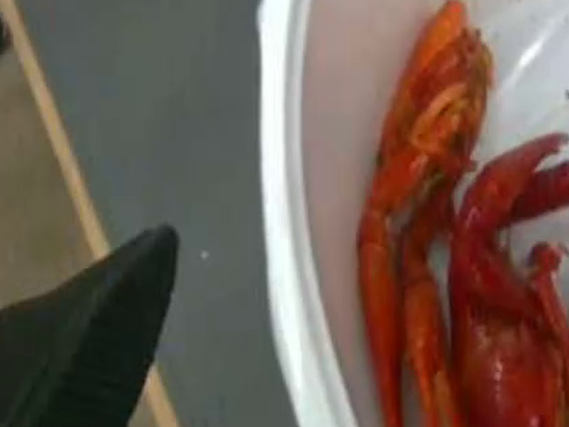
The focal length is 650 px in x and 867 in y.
ok so the surface at (139, 330) and the shells at (512, 334), which one is further away from the camera in this shot
the shells at (512, 334)
If I drew a straight line from the surface at (524, 242) to the surface at (47, 22), how long would it be? Round it.
about 17 cm
Say which is more distant from the camera: the surface at (508, 38) or the surface at (489, 176).
the surface at (508, 38)
Could you figure out which of the surface at (394, 262) and the surface at (47, 22) is farther away?
the surface at (47, 22)
how far away is the surface at (524, 242) from the camera in this shot
Round it.
about 19 cm
Is distance camera to the surface at (556, 43) smaller than 9.4 cm? Return a boolean.
false
For the log: distance between the shells at (512, 334) and the surface at (394, 262)? Round it.
about 4 cm
